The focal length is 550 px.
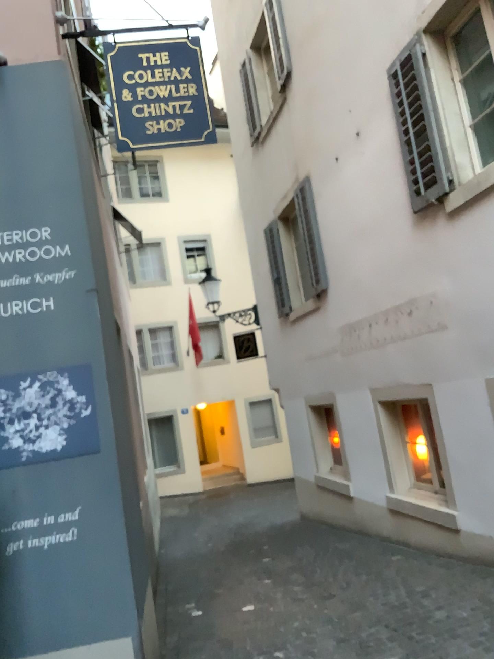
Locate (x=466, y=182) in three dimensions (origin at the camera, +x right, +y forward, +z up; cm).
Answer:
(173, 435, 110)

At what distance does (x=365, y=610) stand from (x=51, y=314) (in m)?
3.13

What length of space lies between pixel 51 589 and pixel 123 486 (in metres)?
0.65

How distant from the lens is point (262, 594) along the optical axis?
16.0 ft

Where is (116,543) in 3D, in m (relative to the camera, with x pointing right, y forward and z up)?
(-0.71, 3.03, -1.21)

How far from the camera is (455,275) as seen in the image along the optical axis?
4.55m

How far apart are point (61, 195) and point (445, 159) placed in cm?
304

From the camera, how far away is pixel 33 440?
3080 mm

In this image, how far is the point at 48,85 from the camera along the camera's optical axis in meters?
3.45

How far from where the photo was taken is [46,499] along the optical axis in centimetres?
304

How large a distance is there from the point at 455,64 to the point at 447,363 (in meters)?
2.46

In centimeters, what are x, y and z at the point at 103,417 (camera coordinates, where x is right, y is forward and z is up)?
(-81, 314, -54)

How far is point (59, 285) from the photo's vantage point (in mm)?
3252

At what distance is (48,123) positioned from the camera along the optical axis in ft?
11.2

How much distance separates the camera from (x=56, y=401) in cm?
312

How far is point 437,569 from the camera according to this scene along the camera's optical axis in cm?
489

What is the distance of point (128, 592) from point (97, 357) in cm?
129
